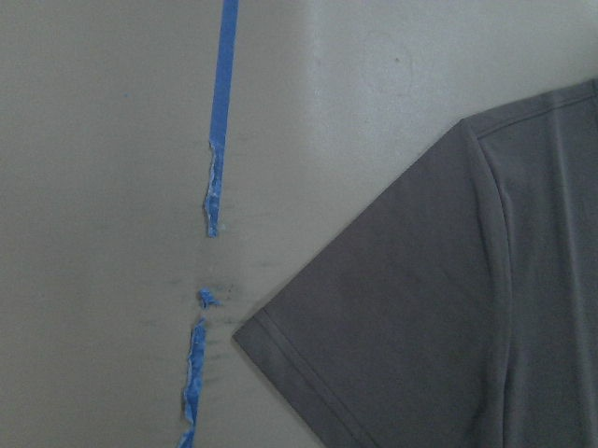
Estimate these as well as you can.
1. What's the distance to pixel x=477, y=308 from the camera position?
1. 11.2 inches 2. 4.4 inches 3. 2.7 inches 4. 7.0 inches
1
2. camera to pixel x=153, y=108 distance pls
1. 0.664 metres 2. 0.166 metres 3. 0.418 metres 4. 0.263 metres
4
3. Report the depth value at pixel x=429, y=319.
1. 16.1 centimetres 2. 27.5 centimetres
2
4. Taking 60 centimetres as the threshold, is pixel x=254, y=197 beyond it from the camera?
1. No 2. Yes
1
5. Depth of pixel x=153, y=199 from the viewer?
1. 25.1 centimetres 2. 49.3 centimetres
1
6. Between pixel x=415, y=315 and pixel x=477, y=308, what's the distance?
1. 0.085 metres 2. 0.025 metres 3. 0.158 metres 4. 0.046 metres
4
